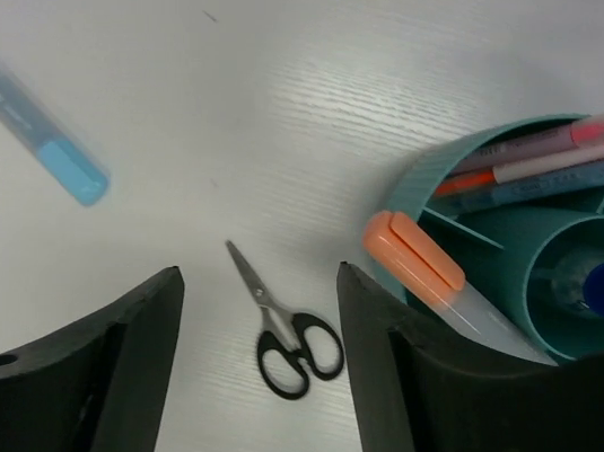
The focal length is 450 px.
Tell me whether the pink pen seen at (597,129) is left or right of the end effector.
Right.
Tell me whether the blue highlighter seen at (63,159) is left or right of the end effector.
Left.
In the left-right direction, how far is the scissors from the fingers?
Right by 0.3 cm.
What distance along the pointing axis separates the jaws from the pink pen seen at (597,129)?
7.4 cm.
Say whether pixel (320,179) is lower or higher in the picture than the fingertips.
Higher.
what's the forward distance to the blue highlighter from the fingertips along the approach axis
12.8 cm.
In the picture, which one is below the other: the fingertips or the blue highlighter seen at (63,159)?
The fingertips.
